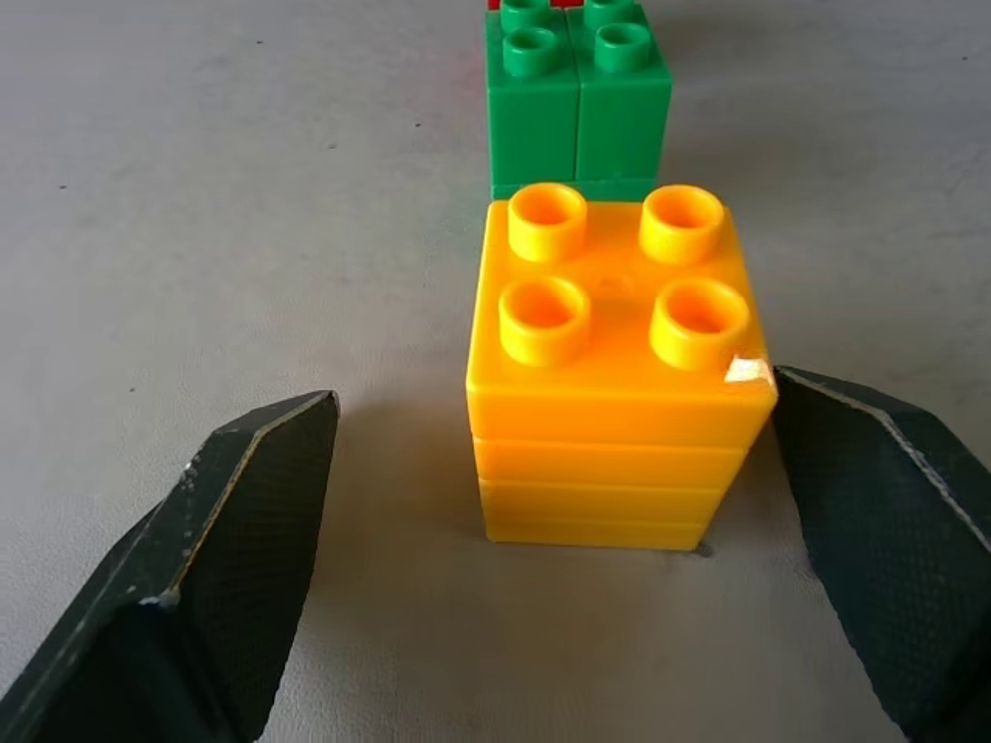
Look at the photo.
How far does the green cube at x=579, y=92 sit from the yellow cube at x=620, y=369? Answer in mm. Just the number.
63
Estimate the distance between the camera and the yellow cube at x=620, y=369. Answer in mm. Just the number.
67
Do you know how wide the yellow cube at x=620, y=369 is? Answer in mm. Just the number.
33
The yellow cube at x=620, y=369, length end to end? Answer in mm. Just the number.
49
